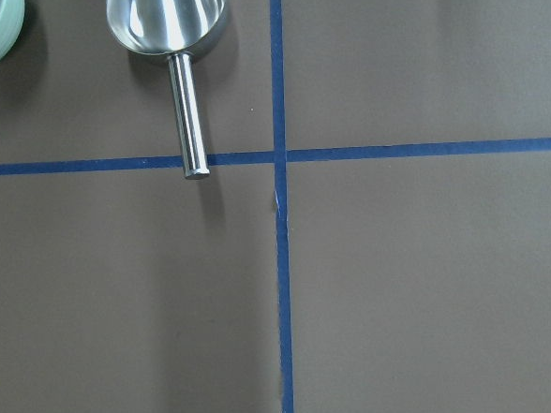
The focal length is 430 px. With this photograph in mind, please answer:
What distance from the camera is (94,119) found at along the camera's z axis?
0.378 m

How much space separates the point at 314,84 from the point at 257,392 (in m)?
0.264

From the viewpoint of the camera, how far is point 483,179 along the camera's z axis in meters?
0.349

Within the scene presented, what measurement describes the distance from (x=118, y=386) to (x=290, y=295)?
171 mm

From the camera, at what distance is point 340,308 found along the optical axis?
1.180ft

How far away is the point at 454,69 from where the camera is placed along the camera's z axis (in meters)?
0.351

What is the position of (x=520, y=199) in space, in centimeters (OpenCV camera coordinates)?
(19.5, -0.5, 34.7)

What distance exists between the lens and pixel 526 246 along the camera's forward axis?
1.137 ft

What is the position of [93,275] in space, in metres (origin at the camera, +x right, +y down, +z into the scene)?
(-0.160, 0.061, 0.379)

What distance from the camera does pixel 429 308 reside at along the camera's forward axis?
0.353 metres

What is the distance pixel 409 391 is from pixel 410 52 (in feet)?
0.909

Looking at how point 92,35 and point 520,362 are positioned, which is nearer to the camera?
point 520,362

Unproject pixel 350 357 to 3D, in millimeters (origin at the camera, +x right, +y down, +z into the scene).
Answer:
(62, 125, 359)

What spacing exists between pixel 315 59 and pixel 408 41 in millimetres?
76

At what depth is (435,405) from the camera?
0.353 metres

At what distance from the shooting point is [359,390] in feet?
1.177

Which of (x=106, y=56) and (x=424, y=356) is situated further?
(x=106, y=56)

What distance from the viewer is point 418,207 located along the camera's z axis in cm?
35.4

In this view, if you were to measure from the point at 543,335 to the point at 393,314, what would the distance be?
11.8 cm

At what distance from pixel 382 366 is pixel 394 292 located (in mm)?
62

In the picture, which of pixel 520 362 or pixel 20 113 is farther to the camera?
pixel 20 113
